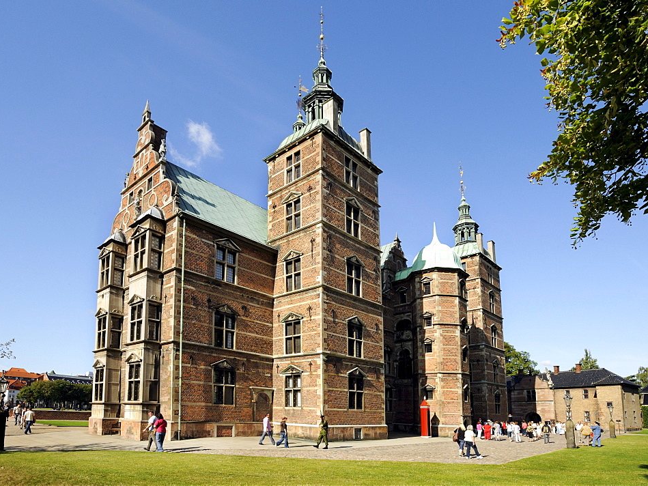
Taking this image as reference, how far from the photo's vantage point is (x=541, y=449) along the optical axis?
90.3 ft

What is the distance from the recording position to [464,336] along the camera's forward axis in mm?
42508

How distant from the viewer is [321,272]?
98.9 feet

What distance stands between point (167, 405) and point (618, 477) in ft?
63.1

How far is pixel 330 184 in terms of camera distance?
3269 cm

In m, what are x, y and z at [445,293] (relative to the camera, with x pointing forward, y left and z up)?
(42.23, -10.20, -4.27)

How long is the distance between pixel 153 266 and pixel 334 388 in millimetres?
12341

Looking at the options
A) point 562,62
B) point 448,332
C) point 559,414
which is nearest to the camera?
point 562,62

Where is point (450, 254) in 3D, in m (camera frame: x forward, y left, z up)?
(43.63, -10.95, -1.04)

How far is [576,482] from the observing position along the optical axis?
14.2 m

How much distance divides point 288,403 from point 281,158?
1648cm

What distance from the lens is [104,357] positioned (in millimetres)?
28084

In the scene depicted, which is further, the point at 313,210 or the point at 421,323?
the point at 421,323

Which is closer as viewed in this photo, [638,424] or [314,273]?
[314,273]

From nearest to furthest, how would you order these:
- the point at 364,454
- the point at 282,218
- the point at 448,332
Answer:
the point at 364,454 → the point at 282,218 → the point at 448,332

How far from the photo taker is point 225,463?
618 inches

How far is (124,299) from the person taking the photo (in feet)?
97.0

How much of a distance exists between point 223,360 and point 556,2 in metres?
23.9

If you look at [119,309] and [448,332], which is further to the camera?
[448,332]

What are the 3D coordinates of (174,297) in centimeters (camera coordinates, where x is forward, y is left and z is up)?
(2629, 782, -284)

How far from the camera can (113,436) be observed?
26272mm

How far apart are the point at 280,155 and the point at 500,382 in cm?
3224

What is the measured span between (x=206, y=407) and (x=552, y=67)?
22999 mm
